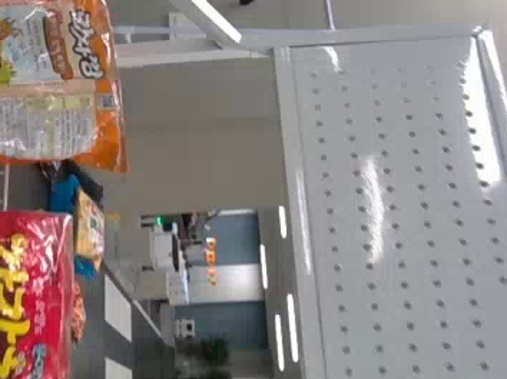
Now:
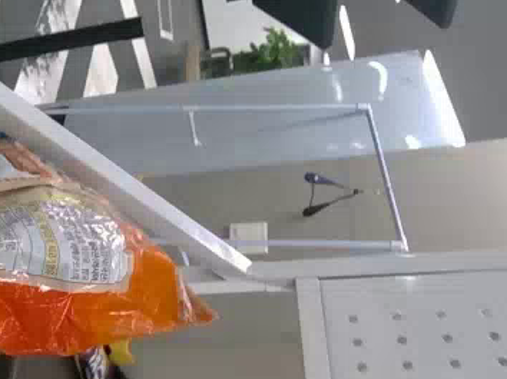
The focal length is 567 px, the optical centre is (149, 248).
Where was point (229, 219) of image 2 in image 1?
[169, 8]
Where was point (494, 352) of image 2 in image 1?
[401, 95]
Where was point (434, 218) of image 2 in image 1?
[360, 8]
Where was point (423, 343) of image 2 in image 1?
[357, 90]
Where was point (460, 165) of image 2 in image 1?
out of view
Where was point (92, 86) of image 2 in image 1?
out of view
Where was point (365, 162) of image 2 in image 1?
out of view
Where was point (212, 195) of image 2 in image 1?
out of view
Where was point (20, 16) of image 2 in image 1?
out of view
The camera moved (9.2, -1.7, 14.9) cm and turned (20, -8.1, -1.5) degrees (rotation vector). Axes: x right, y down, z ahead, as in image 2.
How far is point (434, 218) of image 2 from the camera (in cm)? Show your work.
Same point in image 1: (360, 8)
Lens distortion: small
Without the rotation = (360, 8) rotated by (-20, 8.1, 1.5) degrees = (440, 218)
Shift in x = 440 - 434 = 6 px, too small to triangulate
Depth: about 166.5 cm
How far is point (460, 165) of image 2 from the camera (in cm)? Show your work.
Same point in image 1: out of view, so can't triangulate
Depth: about 176.4 cm
